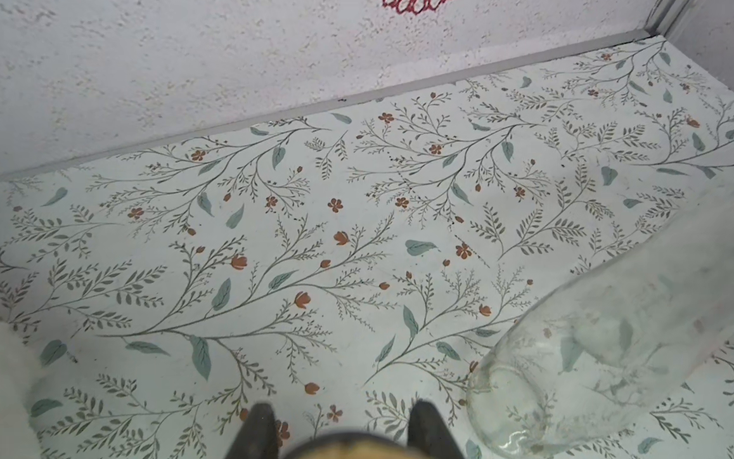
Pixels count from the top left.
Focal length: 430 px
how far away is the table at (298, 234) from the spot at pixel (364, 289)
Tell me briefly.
They're about 9 cm apart.
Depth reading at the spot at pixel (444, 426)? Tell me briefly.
Estimated at 9 cm.
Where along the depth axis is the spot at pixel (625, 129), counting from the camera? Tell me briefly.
Approximately 54 cm.
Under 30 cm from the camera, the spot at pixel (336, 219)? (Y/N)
N
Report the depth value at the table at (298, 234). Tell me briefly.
That's 44 cm.
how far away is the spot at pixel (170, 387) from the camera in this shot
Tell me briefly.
It's roughly 36 cm from the lens.
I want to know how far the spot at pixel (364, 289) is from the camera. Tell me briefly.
It's about 41 cm away.
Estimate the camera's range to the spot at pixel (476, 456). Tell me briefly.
The camera is 35 cm from the spot at pixel (476, 456).
